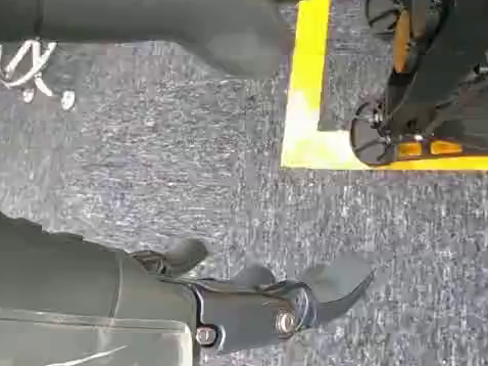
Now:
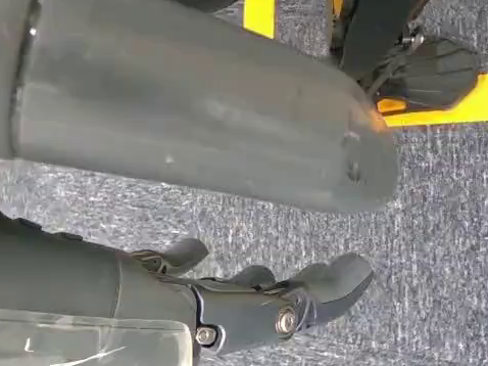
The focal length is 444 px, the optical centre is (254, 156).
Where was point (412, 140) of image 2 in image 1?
[466, 186]
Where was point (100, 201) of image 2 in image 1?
[127, 226]
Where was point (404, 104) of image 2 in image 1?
[460, 147]
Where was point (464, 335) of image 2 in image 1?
out of view
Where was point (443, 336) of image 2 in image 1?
out of view
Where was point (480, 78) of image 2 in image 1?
out of view
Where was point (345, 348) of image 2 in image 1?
out of view
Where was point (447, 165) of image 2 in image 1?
out of view
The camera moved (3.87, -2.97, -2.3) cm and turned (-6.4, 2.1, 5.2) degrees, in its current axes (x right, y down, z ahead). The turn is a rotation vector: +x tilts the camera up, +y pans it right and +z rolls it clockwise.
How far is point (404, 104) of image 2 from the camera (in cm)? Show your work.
In image 1: (460, 147)
Lens distortion: small
Corrected for the turn = (460, 147) rotated by (6.4, -2.1, -5.2) degrees = (439, 80)
Parallax in x = 439 - 404 = 35 px
Pixels from centre = 439 - 254 = 185 px
Depth = (focal length × move right - pixels from centre × move ahead) / parallax = (444 × 3.87 - 185 × (-2.3)) / 35 = (1718.28 - (-425.5)) / 35 = 2143.78 / 35 = 61.3 cm
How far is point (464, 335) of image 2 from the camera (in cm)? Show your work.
In image 1: out of view, so can't triangulate
Estimated depth ≈ 56.7 cm
